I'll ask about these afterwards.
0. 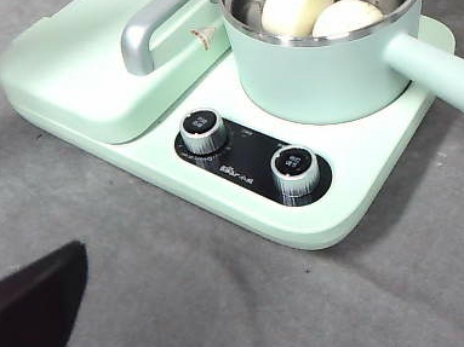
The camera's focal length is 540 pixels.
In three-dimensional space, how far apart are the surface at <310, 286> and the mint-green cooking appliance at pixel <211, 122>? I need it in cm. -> 14.2 cm
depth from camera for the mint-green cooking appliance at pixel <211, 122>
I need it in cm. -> 41.8 cm
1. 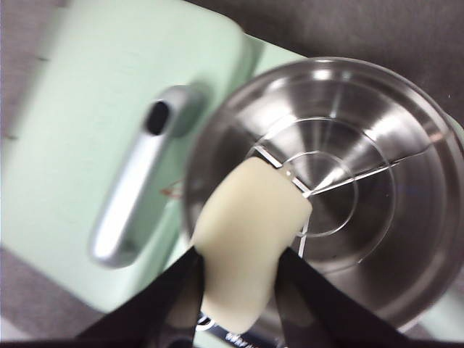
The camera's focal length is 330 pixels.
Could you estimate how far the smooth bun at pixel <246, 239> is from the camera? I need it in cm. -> 11.2 cm
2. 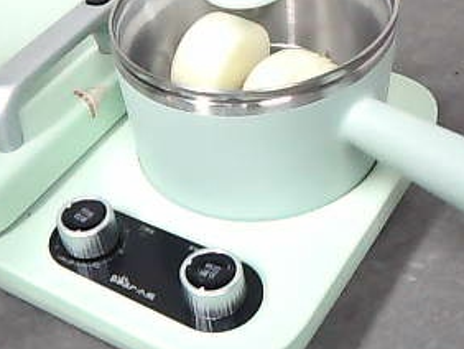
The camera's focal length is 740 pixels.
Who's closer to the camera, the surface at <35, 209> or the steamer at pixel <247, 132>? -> the steamer at pixel <247, 132>
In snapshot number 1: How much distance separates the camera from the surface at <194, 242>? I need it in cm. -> 11.5 cm
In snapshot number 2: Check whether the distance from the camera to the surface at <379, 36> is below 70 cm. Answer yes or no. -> yes
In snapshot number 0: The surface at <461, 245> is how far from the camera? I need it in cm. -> 39.4 cm
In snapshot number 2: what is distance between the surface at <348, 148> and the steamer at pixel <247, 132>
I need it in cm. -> 5.9 cm
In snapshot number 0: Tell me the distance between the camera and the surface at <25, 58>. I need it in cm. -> 49.3 cm
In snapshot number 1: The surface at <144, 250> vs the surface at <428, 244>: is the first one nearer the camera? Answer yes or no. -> no
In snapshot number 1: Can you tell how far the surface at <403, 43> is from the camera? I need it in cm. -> 29.5 cm
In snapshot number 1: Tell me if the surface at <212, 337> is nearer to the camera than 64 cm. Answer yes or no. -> yes
